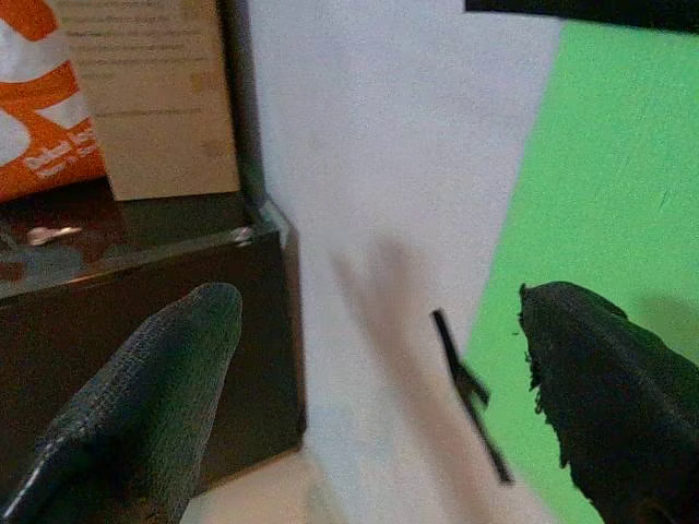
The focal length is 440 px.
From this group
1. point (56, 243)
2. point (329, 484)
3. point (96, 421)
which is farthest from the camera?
point (329, 484)

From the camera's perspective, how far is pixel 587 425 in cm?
7.7

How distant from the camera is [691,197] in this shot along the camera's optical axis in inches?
5.74

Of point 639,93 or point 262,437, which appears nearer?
point 639,93

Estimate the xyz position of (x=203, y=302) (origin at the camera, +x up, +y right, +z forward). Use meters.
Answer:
(-0.009, -0.028, 0.086)

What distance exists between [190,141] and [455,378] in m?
0.450

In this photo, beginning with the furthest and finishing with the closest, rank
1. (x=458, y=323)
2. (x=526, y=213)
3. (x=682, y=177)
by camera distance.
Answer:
(x=458, y=323) > (x=526, y=213) > (x=682, y=177)

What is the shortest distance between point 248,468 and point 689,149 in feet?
2.833

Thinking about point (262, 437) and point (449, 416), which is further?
point (262, 437)

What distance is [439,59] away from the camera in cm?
24.5

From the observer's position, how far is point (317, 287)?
560mm

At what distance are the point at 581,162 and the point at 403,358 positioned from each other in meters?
0.244

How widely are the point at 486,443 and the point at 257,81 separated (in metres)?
0.482

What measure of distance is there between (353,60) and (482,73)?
145 mm

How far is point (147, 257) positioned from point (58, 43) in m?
0.277

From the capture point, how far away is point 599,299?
0.088 meters

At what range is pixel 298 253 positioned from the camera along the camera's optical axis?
1.915 ft

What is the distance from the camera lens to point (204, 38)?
502 millimetres

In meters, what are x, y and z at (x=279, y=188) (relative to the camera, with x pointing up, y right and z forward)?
(0.091, -0.094, 0.589)

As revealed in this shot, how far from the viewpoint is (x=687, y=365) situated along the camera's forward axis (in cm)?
6.7

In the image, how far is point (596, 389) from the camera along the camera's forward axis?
0.074 meters

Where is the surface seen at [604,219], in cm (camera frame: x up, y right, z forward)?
(1.5, 10.2, 17.6)

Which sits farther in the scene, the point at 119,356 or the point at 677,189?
the point at 677,189
